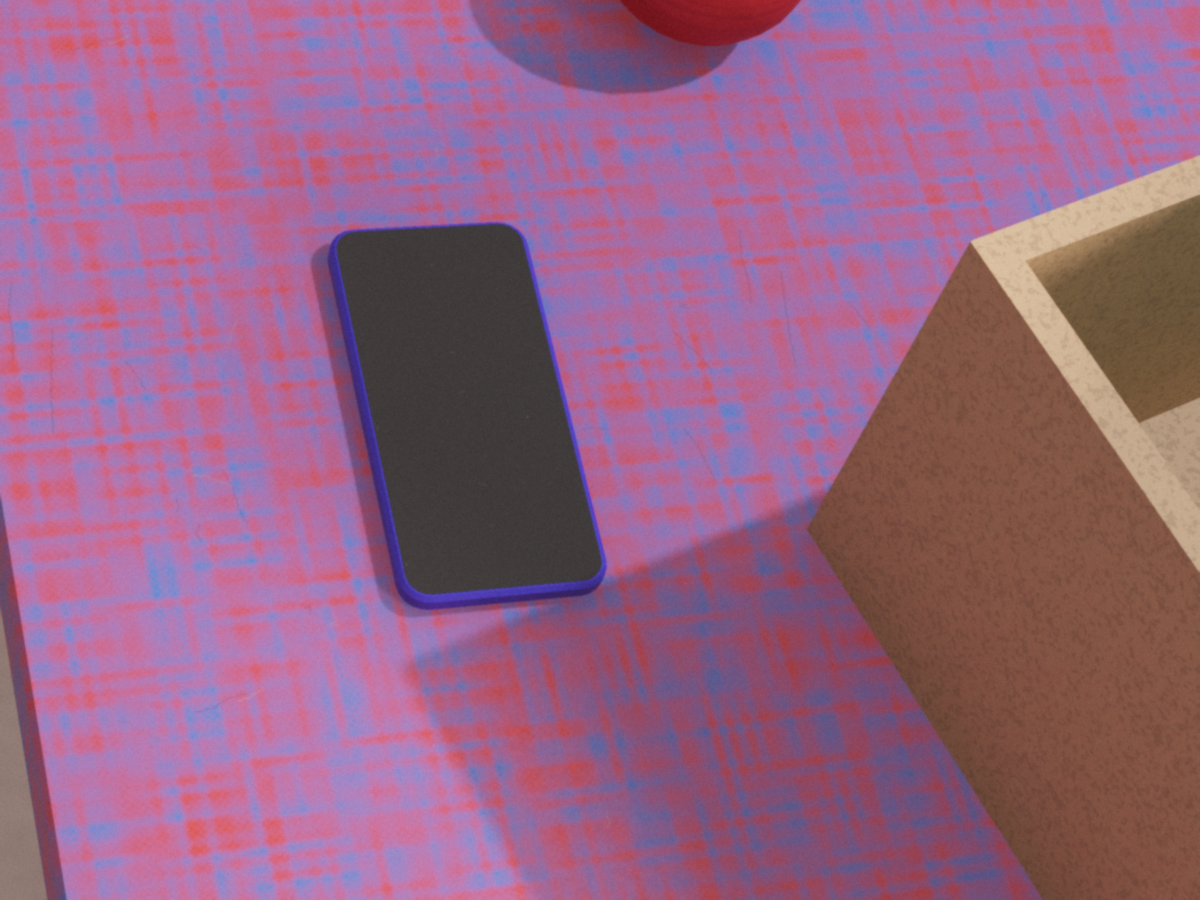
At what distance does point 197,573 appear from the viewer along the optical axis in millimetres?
955

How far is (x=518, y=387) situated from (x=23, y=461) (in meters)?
0.165

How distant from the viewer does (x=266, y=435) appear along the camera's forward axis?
0.987m

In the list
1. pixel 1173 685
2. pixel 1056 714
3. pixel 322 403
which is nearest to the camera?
pixel 1173 685

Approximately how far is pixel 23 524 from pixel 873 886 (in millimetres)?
291

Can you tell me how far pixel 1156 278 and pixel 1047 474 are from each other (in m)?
0.101

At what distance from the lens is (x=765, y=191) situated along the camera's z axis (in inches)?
42.78

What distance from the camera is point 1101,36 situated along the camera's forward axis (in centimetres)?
116.3

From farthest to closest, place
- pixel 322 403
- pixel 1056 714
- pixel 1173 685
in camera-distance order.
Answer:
pixel 322 403 → pixel 1056 714 → pixel 1173 685

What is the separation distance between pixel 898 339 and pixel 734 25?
127mm

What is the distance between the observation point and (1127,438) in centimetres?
85.0

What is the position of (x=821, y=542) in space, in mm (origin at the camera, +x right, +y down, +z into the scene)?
(74, 31, 1010)

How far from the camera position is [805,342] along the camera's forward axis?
105.6 centimetres

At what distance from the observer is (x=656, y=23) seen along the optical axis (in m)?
1.084

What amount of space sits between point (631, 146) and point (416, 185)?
0.272ft

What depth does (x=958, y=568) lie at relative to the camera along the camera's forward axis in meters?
0.940

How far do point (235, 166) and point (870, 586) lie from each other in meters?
0.262

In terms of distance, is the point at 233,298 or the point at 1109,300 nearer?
the point at 1109,300

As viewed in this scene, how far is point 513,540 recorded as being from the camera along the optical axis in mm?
978

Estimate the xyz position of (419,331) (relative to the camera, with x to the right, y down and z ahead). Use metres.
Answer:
(-0.060, -0.040, 1.012)

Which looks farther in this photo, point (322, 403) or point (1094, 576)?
point (322, 403)

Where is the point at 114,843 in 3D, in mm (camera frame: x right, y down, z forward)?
(-145, 118, 902)
